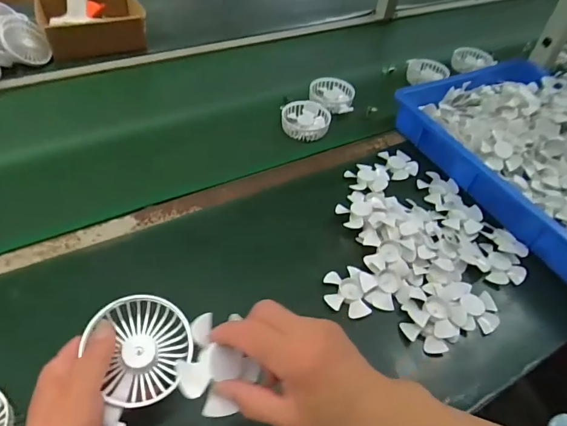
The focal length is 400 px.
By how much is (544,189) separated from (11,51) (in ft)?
3.37

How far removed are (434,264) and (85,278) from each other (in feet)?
1.50

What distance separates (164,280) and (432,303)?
0.35 metres

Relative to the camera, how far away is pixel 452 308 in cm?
50.7

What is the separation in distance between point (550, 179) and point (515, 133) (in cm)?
10.0

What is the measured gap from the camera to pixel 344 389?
259mm

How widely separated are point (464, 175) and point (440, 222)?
9.7 centimetres

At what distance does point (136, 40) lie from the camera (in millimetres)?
880

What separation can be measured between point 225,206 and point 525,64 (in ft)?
2.49

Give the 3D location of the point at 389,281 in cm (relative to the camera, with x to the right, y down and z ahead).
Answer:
(14.0, 9.0, 53.5)

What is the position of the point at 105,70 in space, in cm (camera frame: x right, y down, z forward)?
(-37.6, -29.9, 84.9)

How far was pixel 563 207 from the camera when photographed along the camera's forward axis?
2.133 feet

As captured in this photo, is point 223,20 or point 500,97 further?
point 223,20

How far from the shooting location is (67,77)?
2.716 feet

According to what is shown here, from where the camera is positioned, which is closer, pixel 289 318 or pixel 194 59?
pixel 289 318

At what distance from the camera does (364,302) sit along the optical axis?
1.692ft

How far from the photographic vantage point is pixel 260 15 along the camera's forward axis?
3.848ft

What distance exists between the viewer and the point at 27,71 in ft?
2.68

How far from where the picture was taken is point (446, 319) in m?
0.49

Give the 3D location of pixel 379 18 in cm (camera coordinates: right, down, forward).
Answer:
(27.7, -55.9, 116.2)

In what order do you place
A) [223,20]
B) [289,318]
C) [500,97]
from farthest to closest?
[223,20] → [500,97] → [289,318]

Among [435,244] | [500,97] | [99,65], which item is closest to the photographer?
[435,244]

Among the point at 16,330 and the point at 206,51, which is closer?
the point at 16,330
